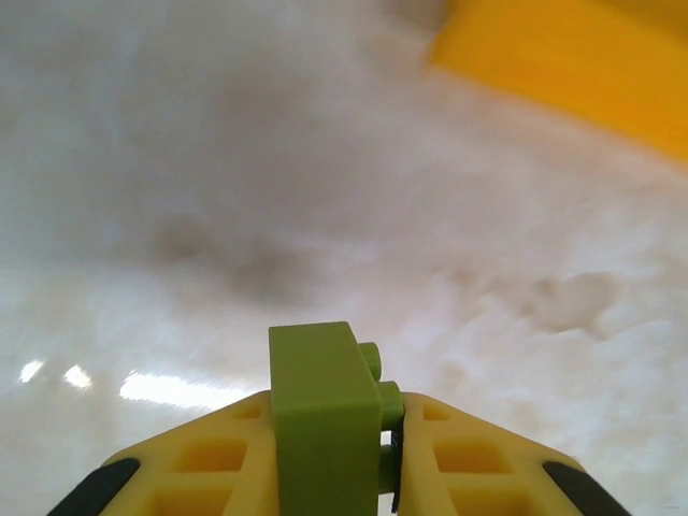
point-to-point distance the tabletop at (215, 215)–the light green brick at (320, 398)	0.074 m.
camera-to-light green brick at (320, 398) distance	0.071 m.
z offset the spot at (448, 218) from the spot at (315, 501)	0.069 m.
the tabletop at (215, 215) camera range	0.126 m.
